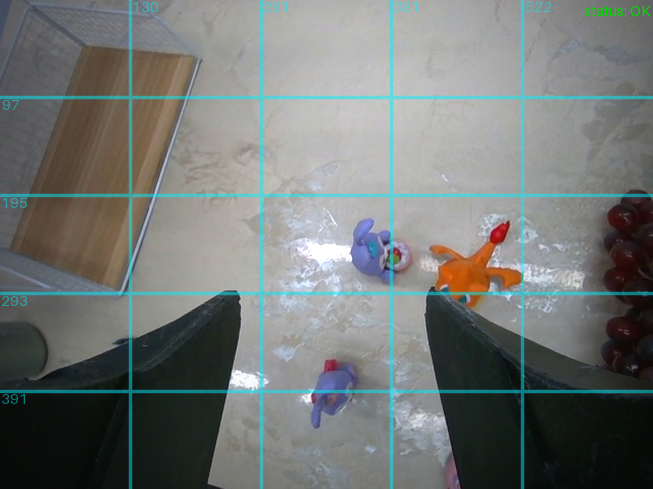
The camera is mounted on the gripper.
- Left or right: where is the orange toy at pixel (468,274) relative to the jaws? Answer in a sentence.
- The answer is right.
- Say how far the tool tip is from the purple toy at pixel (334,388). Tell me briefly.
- Looks like 16.3 cm.
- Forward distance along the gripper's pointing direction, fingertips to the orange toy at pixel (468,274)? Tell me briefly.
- Roughly 9.1 cm ahead of the tips.
